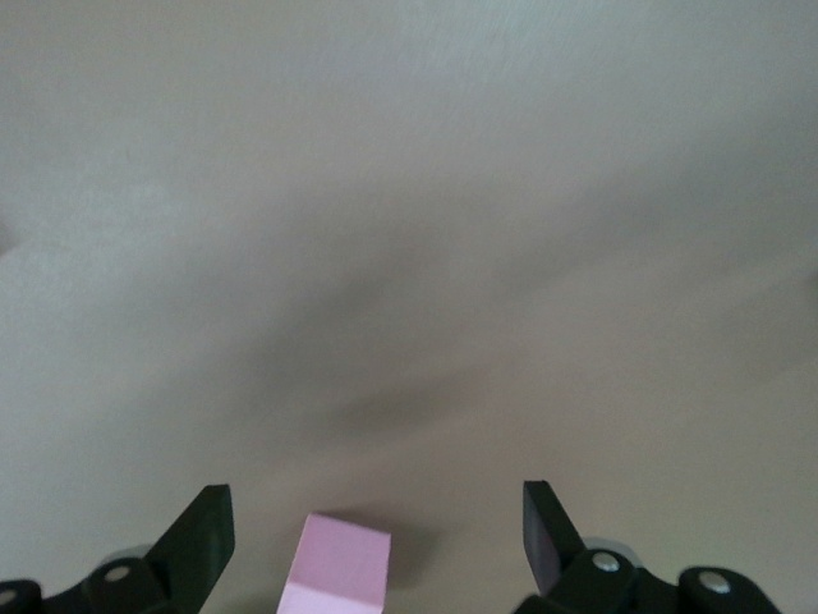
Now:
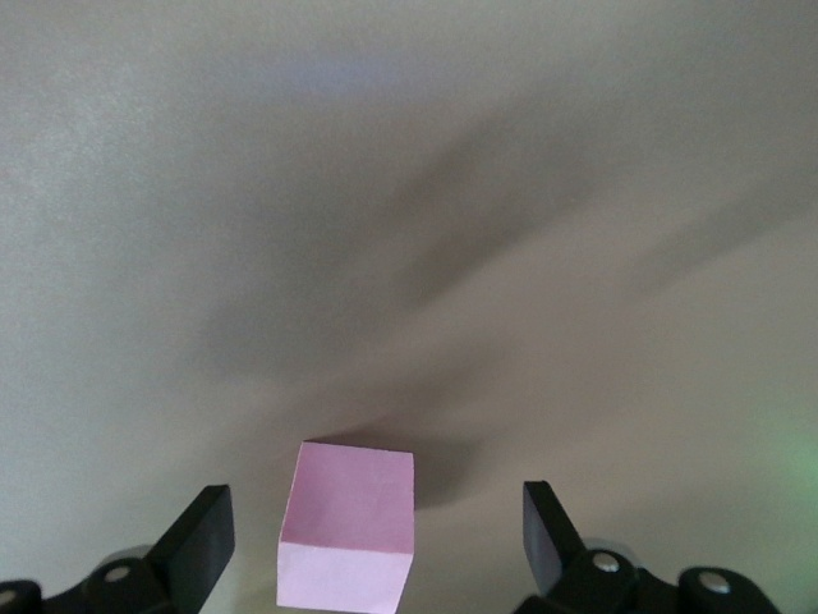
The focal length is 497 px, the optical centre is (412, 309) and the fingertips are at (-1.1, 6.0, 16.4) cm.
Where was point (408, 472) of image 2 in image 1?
[385, 547]
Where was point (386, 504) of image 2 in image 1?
[367, 568]
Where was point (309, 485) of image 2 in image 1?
[312, 544]
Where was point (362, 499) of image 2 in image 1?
[349, 561]
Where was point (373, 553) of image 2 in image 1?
[353, 602]
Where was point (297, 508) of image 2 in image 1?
[301, 560]
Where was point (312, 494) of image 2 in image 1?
[313, 551]
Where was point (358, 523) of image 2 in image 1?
[344, 578]
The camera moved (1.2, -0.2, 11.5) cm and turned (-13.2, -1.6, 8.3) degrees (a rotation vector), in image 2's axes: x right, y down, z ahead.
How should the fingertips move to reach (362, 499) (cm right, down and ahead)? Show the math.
Match in image 1: (349, 561)
Lens distortion: small
Corrected for the turn = (349, 561) rotated by (13.2, 1.6, -8.3) degrees = (394, 435)
Shift in y = 435 - 499 = -64 px
Pixels from centre = 435 - 309 = 126 px
Depth = (focal length * move down - pixels from centre * move ahead) / shift = (497 * (-0.2) - 126 * 11.5) / (-64) = (-99.4 - 1449) / (-64) = -1548.4 / (-64) = 24.2 cm
Right of the camera = (x - centre x) * depth / focal length = (362 - 412) * 24.2 / 497 = -2.4 cm
Down from the camera = (y - centre y) * depth / focal length = (499 - 309) * 24.2 / 497 = 9.3 cm
From the fingertips = (right, down, depth) - fingertips = (-2.4, 9.3, 24.2) - (-1.1, 6.0, 16.4) = (-1.3, 3.3, 7.8) cm
Between the fingers? no
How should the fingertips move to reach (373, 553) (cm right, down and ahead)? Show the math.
Match in image 1: (353, 602)
Lens distortion: small
Corrected for the turn = (353, 602) rotated by (13.2, 1.6, -8.3) degrees = (403, 468)
Shift in y = 468 - 553 = -85 px
Pixels from centre = 468 - 309 = 159 px
Depth = (focal length * move down - pixels from centre * move ahead) / shift = (497 * (-0.2) - 159 * 11.5) / (-85) = (-99.4 - 1828.5) / (-85) = -1927.9 / (-85) = 22.7 cm
Right of the camera: about -1.8 cm
Down from the camera: about 11.3 cm
From the fingertips = (right, down, depth) - fingertips = (-1.8, 11.3, 22.7) - (-1.1, 6.0, 16.4) = (-0.7, 5.3, 6.3) cm
Between the fingers? no
